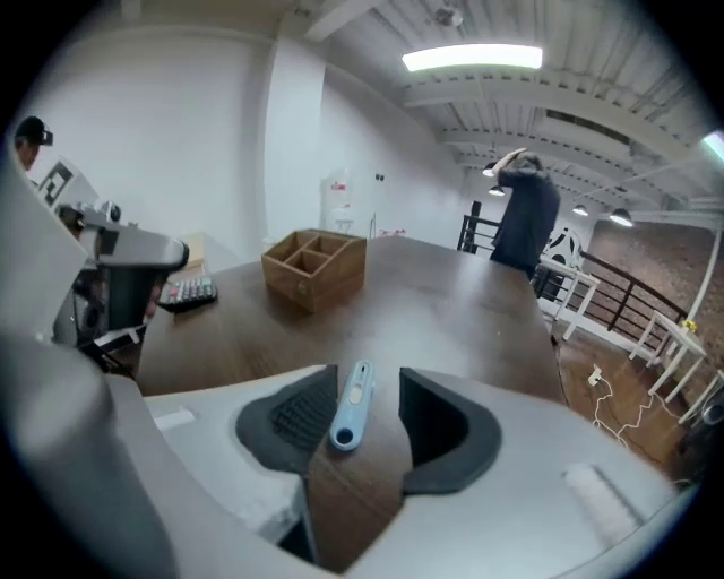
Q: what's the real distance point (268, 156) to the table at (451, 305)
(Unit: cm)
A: 154.4 centimetres
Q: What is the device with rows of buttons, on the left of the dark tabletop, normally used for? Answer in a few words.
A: Doing arithmetic
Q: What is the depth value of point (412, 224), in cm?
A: 307.4 centimetres
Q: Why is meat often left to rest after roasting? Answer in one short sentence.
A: Resting helps the meat keep its juices when it is cut.
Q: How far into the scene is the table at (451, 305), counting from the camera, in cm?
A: 35.3 centimetres
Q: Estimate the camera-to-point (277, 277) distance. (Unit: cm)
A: 32.6 centimetres
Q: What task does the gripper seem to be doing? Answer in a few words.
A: Picking up the light blue tool
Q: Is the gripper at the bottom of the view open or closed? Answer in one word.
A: Open
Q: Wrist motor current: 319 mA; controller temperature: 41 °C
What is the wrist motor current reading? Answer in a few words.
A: 319 mA
